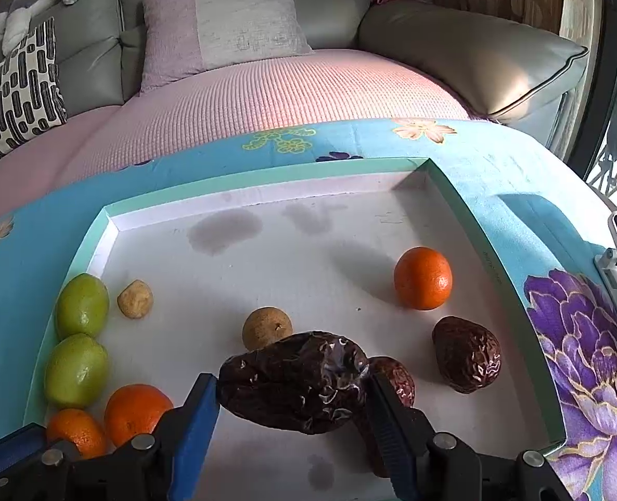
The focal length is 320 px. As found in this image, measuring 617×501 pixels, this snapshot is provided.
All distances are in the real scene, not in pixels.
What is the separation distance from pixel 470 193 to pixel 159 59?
707 millimetres

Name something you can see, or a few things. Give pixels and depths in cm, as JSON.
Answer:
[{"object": "orange", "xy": [75, 433], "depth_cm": 10.7}, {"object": "dark wrinkled date", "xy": [296, 387], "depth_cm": 9.5}]

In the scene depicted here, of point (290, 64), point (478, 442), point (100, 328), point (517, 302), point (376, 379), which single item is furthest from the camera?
point (290, 64)

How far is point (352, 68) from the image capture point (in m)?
0.518

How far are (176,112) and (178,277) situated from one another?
36.0 centimetres

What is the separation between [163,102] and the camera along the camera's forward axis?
50.8 cm

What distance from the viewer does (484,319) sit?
0.171 meters

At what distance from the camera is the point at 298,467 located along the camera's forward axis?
125mm

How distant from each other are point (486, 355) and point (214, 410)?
121 millimetres

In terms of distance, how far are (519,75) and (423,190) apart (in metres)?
0.371

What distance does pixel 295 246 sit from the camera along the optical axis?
0.735 feet

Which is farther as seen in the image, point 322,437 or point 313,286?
point 313,286

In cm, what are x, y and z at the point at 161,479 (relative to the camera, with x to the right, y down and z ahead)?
(-3.6, 5.5, 5.6)

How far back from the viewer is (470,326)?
0.467ft

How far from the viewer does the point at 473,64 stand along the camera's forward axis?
431 millimetres

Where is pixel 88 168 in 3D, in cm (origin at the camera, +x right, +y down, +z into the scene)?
(-33.5, -14.2, 39.9)

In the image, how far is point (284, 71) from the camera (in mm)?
516
